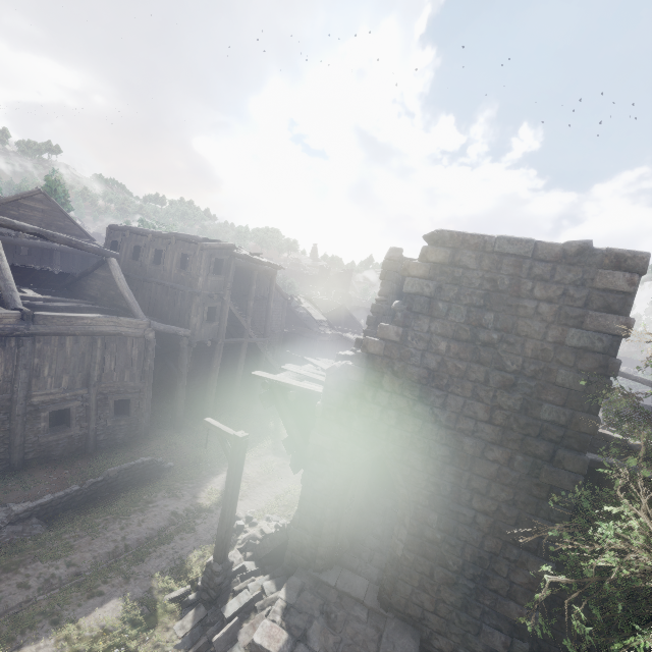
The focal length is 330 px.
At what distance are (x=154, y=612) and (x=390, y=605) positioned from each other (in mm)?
5944

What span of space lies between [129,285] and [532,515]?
22488 mm

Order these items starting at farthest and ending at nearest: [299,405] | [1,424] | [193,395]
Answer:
[193,395] → [1,424] → [299,405]

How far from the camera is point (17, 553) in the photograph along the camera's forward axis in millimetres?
8641

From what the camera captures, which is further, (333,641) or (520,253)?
(333,641)

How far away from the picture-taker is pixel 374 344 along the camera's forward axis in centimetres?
829

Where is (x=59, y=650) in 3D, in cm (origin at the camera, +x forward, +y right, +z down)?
(682, -558, 679)

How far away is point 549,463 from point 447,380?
2.63 m

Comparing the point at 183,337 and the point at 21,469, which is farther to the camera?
the point at 183,337

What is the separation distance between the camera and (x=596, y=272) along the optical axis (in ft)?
21.6

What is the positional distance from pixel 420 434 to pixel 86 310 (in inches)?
614

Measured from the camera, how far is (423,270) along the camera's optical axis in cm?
780

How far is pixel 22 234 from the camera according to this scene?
76.3 feet

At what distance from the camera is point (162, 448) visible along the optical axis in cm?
1567

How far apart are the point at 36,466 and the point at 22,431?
4.95 ft

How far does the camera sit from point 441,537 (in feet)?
25.8

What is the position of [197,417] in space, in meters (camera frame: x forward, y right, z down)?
(20.27, -8.01, 5.67)

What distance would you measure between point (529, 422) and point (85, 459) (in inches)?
639

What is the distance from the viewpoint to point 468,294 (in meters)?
7.50

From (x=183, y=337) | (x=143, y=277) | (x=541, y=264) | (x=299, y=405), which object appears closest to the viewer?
(x=541, y=264)

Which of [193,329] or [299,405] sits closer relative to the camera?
[299,405]

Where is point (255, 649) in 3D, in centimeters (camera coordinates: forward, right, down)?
(714, -155, 708)

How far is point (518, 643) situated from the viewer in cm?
728
